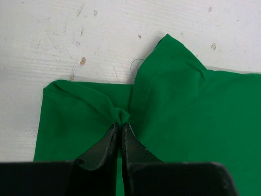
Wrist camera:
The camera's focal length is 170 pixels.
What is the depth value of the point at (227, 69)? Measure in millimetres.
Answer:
approximately 223 mm
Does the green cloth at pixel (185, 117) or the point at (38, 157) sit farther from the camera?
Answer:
the green cloth at pixel (185, 117)
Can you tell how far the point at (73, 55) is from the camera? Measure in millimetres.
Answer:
approximately 184 mm
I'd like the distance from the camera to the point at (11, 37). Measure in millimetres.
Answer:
approximately 170 mm
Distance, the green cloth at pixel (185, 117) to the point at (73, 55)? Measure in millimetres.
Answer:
approximately 151 mm
